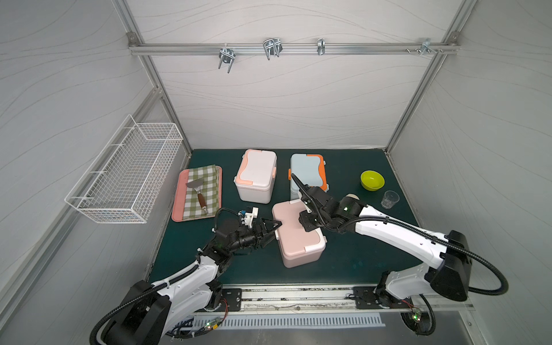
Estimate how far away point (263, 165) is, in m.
0.97
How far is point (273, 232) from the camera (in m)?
0.71
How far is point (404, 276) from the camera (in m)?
0.58
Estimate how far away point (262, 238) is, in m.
0.70
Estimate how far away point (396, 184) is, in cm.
110.1
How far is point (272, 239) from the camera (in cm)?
78.8
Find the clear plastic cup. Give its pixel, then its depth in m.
(390, 197), 0.997 m
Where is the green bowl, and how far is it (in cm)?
(371, 180), 108.3 cm
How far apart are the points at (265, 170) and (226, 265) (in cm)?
43.6
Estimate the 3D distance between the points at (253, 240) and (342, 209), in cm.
33.7
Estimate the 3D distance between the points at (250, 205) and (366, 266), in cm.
57.3
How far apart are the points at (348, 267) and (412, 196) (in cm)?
54.7
